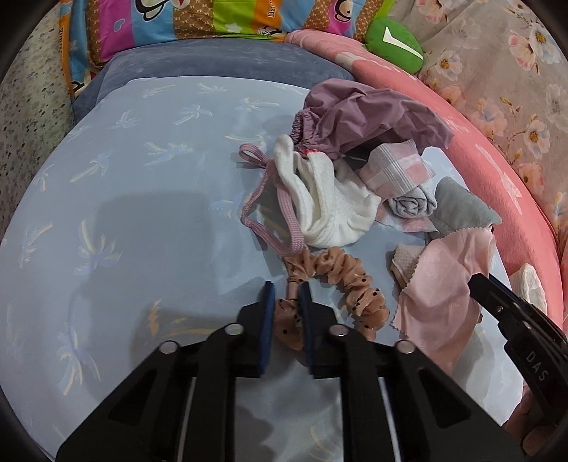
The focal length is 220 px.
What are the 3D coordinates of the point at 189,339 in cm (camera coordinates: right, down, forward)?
(-5.4, 5.8, 10.0)

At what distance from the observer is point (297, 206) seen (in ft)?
0.380

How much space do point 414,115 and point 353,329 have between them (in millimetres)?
152

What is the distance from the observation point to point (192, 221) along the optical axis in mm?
137

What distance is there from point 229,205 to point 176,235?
43 millimetres

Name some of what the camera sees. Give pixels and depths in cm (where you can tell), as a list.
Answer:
- pink strap [256, 199]
- peach dotted scrunchie [340, 273]: 12.9 cm
- light blue sheet [142, 199]: 13.5 cm

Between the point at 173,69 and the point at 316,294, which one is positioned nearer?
the point at 316,294

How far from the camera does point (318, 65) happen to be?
0.507 metres

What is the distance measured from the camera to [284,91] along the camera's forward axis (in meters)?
0.287

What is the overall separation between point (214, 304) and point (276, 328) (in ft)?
0.123

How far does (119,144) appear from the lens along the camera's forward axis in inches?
6.27

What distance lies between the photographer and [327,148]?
15.9 cm

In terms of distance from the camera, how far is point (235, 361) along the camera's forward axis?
2.54 inches

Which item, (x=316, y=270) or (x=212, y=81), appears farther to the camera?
(x=212, y=81)

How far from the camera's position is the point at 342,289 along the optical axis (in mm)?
137

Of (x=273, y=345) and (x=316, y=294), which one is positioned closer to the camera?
(x=273, y=345)

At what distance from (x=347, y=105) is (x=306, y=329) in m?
0.144

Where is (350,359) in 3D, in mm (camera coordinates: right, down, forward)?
(20, 42, 61)
